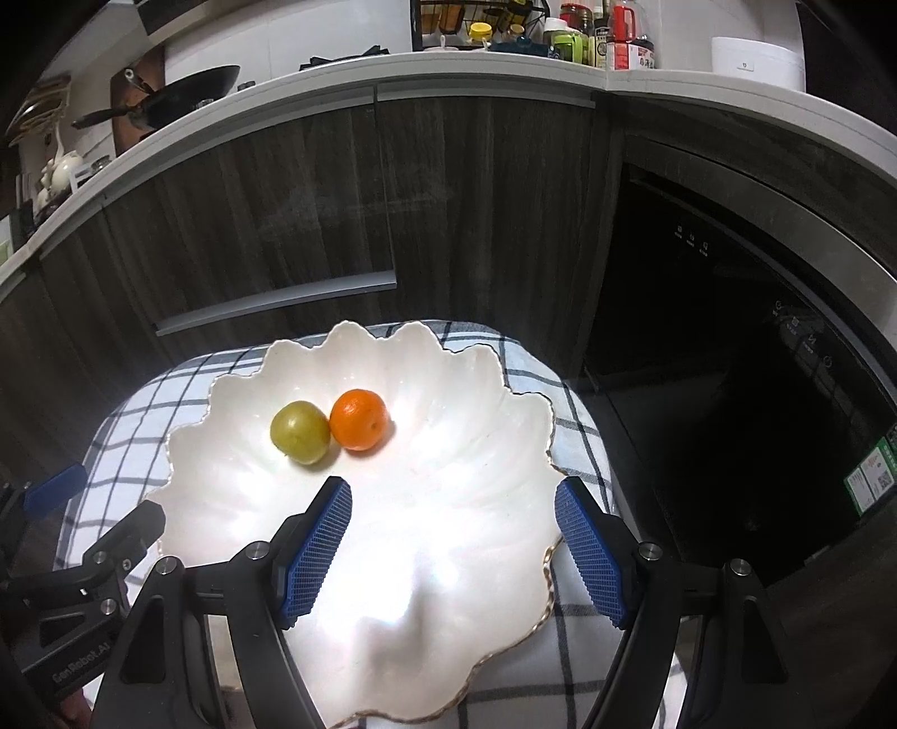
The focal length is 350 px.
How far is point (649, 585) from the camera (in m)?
0.056
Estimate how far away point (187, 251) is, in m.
0.471
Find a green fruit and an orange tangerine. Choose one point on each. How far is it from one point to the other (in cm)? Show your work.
Green fruit: pixel (299, 432), depth ≈ 23.6 cm
Orange tangerine: pixel (359, 419), depth ≈ 24.3 cm
Gap in the image plane ≈ 4.6 cm
Depth gap = 24.3 − 23.6 = 0.7 cm
Total distance = √(gap in the image plane² + depth gap²) = √(4.6² + 0.7²) = 4.7 cm
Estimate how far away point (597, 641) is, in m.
0.150
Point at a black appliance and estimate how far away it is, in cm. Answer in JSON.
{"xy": [729, 336], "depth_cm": 31.7}
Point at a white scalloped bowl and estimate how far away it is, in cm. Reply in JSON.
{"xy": [235, 488], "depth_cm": 22.7}
